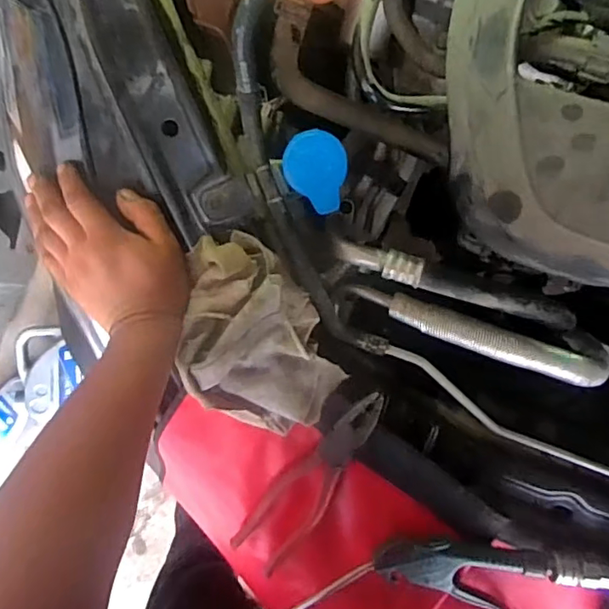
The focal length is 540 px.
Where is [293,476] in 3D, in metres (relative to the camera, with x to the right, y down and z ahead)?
(-0.010, 0.155, 0.492)

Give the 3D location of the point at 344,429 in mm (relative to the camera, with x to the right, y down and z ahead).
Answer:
(34, 109, 471)

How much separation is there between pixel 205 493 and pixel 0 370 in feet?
3.624

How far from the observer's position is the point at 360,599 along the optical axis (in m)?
0.502

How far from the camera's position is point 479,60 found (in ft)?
1.126

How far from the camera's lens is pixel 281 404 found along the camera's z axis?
0.458m

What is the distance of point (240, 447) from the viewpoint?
0.500m

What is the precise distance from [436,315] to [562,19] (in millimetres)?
238

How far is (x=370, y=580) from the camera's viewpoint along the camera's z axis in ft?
1.627

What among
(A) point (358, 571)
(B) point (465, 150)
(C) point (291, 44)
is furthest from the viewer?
(A) point (358, 571)

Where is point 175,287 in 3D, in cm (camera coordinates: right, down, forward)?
(-10.4, -1.4, 44.2)

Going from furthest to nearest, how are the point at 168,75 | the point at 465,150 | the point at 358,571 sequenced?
1. the point at 358,571
2. the point at 168,75
3. the point at 465,150

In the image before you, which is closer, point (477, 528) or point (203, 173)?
point (203, 173)

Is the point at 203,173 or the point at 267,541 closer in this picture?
the point at 203,173

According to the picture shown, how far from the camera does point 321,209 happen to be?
0.428 metres

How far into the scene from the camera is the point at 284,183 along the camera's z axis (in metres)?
0.430

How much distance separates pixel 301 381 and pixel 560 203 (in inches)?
9.40

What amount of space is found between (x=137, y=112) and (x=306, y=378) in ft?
0.823

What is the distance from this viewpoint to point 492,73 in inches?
13.51

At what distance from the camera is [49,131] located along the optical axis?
1.492ft

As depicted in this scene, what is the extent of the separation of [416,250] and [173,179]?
1.633 feet

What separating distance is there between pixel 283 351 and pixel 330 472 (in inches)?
4.68
